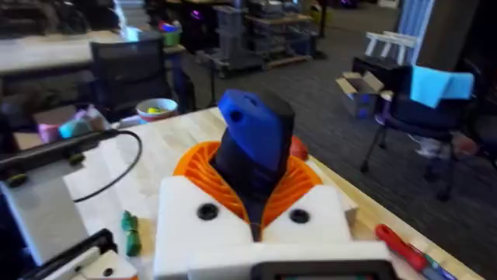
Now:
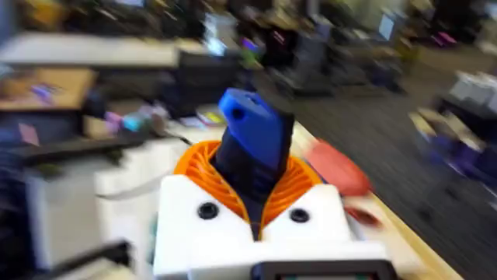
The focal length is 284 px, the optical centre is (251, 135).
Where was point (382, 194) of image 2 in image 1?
[325, 157]
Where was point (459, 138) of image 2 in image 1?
[378, 94]
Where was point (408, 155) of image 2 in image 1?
[340, 116]
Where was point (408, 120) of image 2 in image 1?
[334, 83]
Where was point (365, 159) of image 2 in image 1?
[304, 126]
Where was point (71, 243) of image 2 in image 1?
[47, 238]
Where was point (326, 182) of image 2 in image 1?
hidden
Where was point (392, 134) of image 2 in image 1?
[324, 99]
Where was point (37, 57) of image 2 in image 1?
out of view
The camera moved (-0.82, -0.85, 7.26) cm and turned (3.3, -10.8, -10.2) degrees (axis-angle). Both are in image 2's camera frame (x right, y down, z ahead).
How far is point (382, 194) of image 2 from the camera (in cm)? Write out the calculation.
Same point in image 1: (325, 157)
Lens distortion: small
With the camera's turn undone = (325, 157) rotated by (-3.3, 10.8, 10.2) degrees = (379, 194)
Shift in x = 379 - 382 = -3 px, too small to triangulate
Depth by eye: about 232.6 cm
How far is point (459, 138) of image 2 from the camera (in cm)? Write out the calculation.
Same point in image 1: (378, 94)
Lens distortion: small
With the camera's turn undone = (378, 94) rotated by (-3.3, 10.8, 10.2) degrees = (453, 138)
Shift in x = 453 - 459 = -6 px, too small to triangulate
Depth by eye: about 267.3 cm
